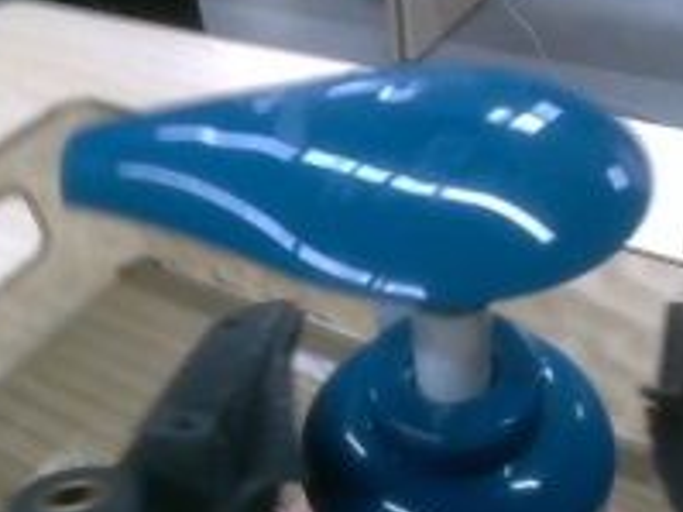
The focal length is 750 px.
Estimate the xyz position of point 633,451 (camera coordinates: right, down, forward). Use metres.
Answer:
(0.092, 0.062, 0.224)

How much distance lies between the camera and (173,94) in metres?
0.444

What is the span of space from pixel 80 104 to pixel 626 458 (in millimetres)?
222

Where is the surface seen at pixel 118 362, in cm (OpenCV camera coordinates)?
(-8.2, 4.0, 28.4)

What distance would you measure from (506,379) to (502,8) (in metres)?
1.963

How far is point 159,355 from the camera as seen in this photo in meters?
0.283

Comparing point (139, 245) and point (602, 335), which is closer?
point (602, 335)

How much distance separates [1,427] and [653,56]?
168.0 cm

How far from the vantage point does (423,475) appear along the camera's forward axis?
6.5 centimetres

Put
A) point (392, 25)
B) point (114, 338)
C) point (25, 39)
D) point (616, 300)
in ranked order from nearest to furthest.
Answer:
1. point (616, 300)
2. point (114, 338)
3. point (25, 39)
4. point (392, 25)

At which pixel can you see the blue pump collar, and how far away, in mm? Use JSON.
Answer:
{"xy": [461, 451], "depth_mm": 63}

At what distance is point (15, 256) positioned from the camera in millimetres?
343

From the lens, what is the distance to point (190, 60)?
1.563ft

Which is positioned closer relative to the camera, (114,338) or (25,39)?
(114,338)

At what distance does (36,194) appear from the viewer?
0.277 metres

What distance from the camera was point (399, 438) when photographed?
0.065 meters

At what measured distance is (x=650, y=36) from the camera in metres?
1.715

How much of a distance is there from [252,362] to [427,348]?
0.028 m
